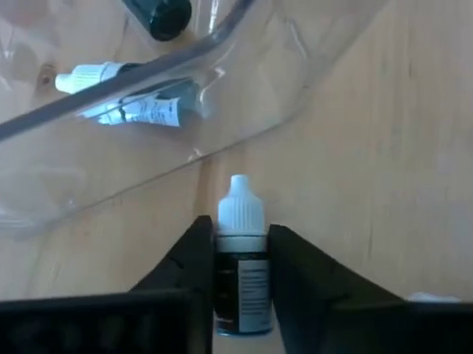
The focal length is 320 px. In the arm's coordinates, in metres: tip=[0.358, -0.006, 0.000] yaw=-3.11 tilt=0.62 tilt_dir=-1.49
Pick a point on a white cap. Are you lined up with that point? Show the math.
White cap: at (240, 213)
Going straight down, the gripper lands at: (249, 235)
Offset right in the picture ≈ -0.003 m
Offset up in the picture ≈ 0.005 m
Picture right, in the arm's axes = (cos(yaw), sin(yaw)) = (cos(-3.11), sin(-3.11)) = (-1.000, -0.032)
Picture up, in the arm's axes = (-sin(yaw), cos(yaw)) = (0.032, -1.000)
Move = offset right * picture right + offset up * picture up = -0.003 * (-1.000, -0.032) + 0.005 * (0.032, -1.000) = (0.003, -0.005) m
Goal = tip + move = (0.358, -0.006) + (0.003, -0.005) = (0.361, -0.011) m
Distance to move = sqrt(0.003^2 + (-0.005)^2) = 0.006 m
Lined up (within 0.02 m)? 0.006 < 0.02, so yes
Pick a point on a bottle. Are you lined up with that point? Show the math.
Bottle: at (240, 285)
Going straight down, the gripper lands at: (249, 235)
Offset right in the picture ≈ -0.003 m
Offset up in the picture ≈ -0.015 m
Picture right, in the arm's axes = (cos(yaw), sin(yaw)) = (cos(-3.11), sin(-3.11)) = (-1.000, -0.032)
Picture up, in the arm's axes = (-sin(yaw), cos(yaw)) = (0.032, -1.000)
Move = offset right * picture right + offset up * picture up = -0.003 * (-1.000, -0.032) + (-0.015) * (0.032, -1.000) = (0.003, 0.015) m
Goal = tip + move = (0.358, -0.006) + (0.003, 0.015) = (0.361, 0.009) m
Distance to move = sqrt(0.003^2 + 0.015^2) = 0.015 m
Lined up (within 0.02 m)? 0.015 < 0.02, so yes
